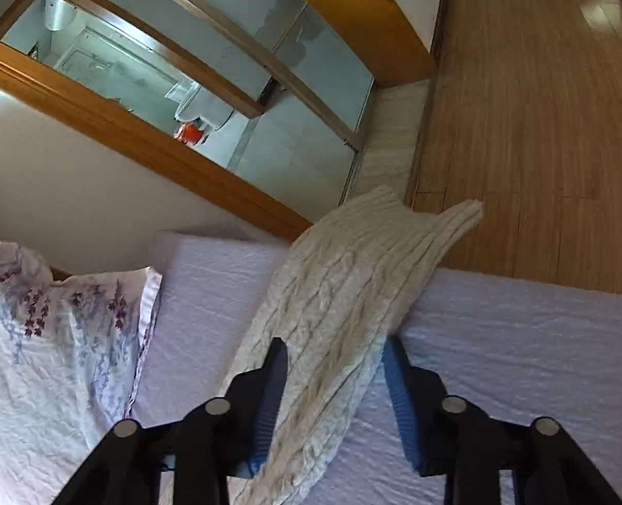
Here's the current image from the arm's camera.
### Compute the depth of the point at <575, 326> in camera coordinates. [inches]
The point at <575, 326> lies at roughly 3.2 inches from the camera.

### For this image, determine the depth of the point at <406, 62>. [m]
The estimated depth of the point at <406, 62> from the camera is 0.984 meters.

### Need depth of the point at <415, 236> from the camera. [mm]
Along the camera's viewing axis, the point at <415, 236> is 141 millimeters out.

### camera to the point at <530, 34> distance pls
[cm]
The estimated depth of the point at <530, 34> from the camera is 79.1 centimeters.

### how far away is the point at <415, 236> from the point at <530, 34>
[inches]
The actual distance between the point at <530, 34> and the point at <415, 236> is close to 52.2 inches.

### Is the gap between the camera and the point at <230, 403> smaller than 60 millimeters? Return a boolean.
false

